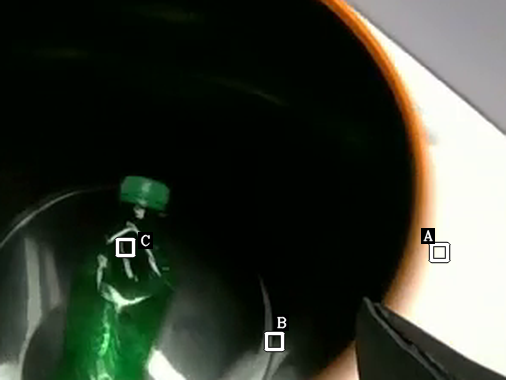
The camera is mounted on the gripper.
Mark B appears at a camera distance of 0.472 m.
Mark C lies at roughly 0.448 m from the camera.
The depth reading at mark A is 0.545 m.
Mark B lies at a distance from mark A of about 0.163 m.
